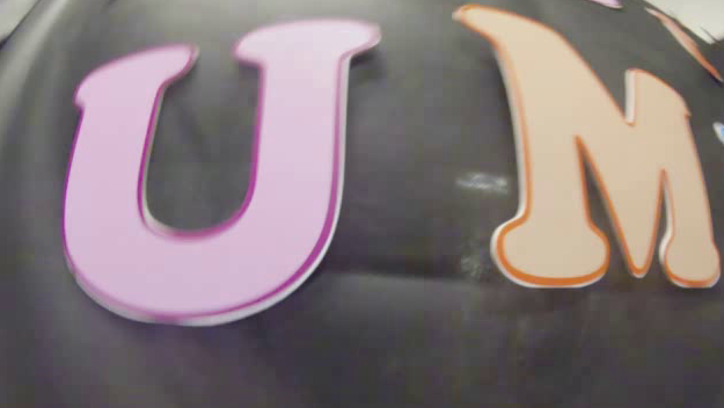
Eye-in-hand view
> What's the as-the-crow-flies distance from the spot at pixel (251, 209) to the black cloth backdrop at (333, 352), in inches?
4.3 inches or so.
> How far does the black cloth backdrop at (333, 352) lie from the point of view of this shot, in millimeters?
About 199 millimeters.
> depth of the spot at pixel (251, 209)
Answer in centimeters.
It's 22.3 centimeters away.
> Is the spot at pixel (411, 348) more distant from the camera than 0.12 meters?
yes
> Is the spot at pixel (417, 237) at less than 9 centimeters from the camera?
no
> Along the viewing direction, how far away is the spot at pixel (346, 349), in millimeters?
200 millimeters.
